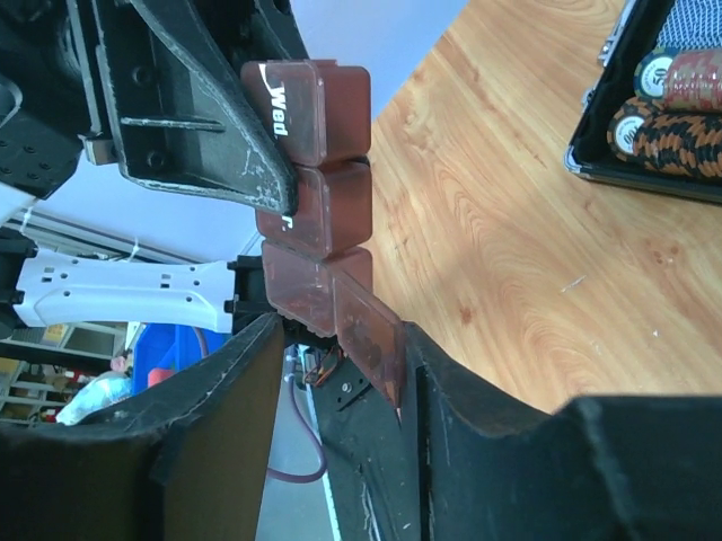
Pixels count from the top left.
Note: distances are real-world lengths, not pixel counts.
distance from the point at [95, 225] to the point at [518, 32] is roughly 668 mm
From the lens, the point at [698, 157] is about 298 mm away.
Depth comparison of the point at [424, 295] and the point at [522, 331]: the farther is the point at [424, 295].
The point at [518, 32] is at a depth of 505 mm.
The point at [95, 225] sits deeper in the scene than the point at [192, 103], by 602 mm.
